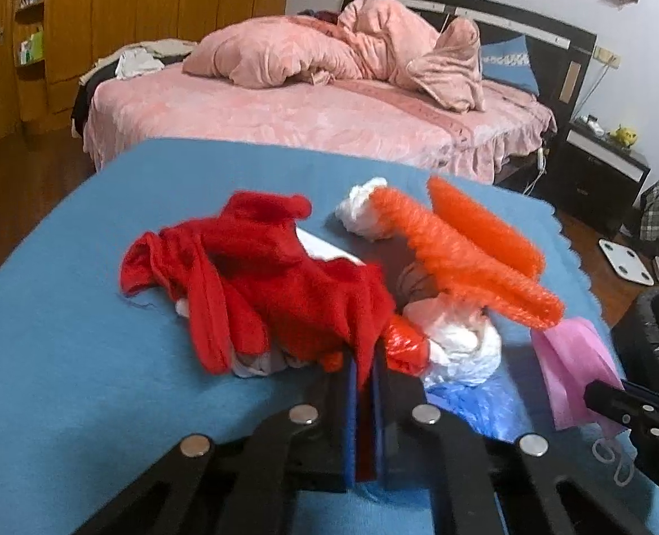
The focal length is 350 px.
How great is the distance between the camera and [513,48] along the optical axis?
1.492 meters

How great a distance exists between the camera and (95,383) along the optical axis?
0.166 meters

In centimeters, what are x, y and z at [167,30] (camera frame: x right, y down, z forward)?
(-142.8, -197.2, 217.5)

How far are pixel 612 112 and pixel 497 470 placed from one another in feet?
7.345

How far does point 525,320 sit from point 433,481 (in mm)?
144

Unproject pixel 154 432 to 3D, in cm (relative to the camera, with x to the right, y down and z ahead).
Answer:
(-9.5, 8.7, 15.3)

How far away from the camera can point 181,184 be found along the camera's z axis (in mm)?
345

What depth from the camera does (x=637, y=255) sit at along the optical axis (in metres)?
1.304

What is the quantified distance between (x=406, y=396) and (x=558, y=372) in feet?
0.482

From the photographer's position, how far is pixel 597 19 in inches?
44.70

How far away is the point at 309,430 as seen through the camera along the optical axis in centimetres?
7.6

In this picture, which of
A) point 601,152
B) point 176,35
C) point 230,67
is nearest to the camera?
point 230,67

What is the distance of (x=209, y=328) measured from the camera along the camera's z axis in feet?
0.505

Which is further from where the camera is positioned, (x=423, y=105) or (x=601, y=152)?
(x=601, y=152)

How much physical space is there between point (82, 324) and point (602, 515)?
10.85 inches

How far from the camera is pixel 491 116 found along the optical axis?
1.049m

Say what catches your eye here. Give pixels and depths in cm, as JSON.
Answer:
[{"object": "red cloth", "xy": [271, 267], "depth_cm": 16.1}]

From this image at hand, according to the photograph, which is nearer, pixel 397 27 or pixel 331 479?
pixel 331 479
